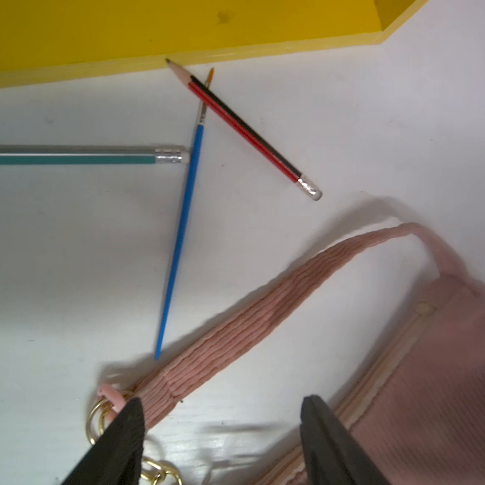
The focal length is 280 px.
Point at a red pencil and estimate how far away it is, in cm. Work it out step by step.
Location: (190, 81)
Opposite edges: (165, 58), (320, 197)
Apparent size = sqrt((320 - 165)**2 + (197 - 58)**2) = 208 px
Real size ~ 12.1 cm
Depth = focal length * real size / apparent size = 280 * 12.1 / 208 = 16.3 cm
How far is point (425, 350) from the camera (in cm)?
18.1
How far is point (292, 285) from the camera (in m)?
0.180
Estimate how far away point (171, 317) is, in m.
0.161
